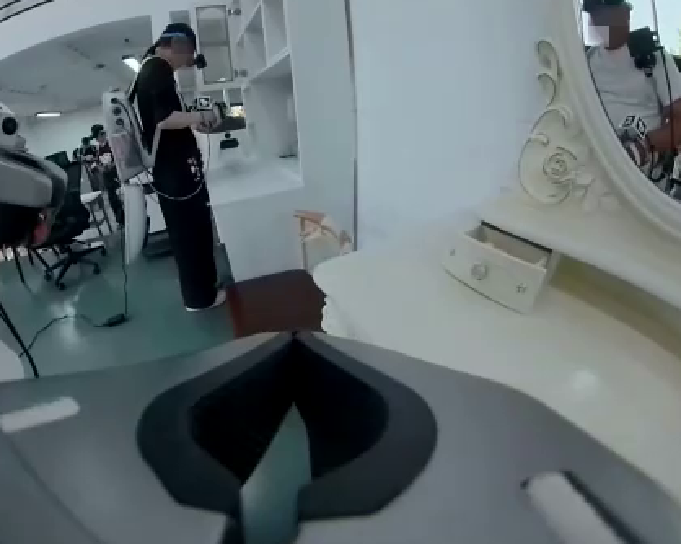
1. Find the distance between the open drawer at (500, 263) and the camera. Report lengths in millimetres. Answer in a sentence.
Its depth is about 400 millimetres.
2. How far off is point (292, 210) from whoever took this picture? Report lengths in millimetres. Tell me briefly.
Around 1011 millimetres.
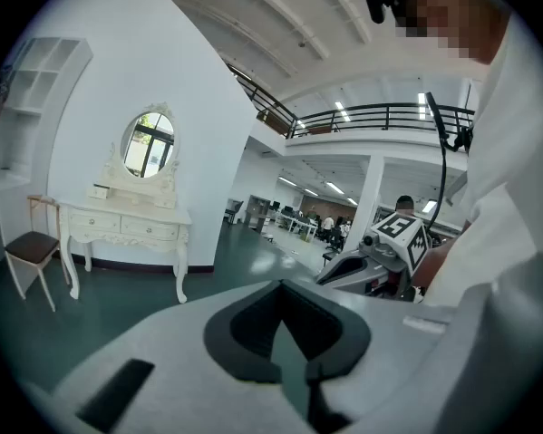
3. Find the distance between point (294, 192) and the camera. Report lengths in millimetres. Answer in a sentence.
Its depth is about 6640 millimetres.
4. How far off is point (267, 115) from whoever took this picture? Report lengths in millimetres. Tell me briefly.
Around 3535 millimetres.
